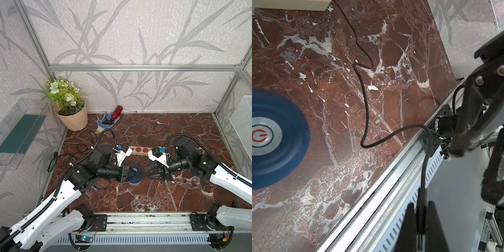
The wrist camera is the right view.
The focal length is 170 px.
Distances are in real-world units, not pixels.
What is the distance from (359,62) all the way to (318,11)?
0.10 m

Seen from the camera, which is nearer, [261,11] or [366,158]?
[261,11]

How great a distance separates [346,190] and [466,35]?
0.65m

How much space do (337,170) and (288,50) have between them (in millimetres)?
196

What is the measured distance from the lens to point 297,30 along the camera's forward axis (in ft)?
1.00

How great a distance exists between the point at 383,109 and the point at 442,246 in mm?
337

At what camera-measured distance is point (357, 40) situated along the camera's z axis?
367 mm

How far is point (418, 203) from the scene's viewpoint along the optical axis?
9.3 cm

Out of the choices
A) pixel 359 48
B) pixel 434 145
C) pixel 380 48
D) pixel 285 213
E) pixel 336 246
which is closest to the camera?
pixel 285 213

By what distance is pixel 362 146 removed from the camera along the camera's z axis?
1.148 ft

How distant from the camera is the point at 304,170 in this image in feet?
0.95

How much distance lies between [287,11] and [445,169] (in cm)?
51.6

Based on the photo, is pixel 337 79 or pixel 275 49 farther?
pixel 337 79

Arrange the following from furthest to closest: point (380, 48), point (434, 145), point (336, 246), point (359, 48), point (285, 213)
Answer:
1. point (434, 145)
2. point (380, 48)
3. point (359, 48)
4. point (336, 246)
5. point (285, 213)

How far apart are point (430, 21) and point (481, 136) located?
60.6 cm

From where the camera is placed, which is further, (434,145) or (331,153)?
(434,145)

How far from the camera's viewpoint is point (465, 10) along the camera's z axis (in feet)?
1.80

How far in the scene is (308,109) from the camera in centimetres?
30.2

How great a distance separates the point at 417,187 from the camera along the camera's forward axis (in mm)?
423

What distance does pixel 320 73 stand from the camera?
0.32 m

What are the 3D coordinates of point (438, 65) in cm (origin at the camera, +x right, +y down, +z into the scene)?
(21.2, -20.2, 55.6)

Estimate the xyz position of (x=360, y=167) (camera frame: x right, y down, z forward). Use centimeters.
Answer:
(-2.9, 7.4, 34.3)

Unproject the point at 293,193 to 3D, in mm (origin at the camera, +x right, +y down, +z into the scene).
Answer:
(-115, 89, 280)
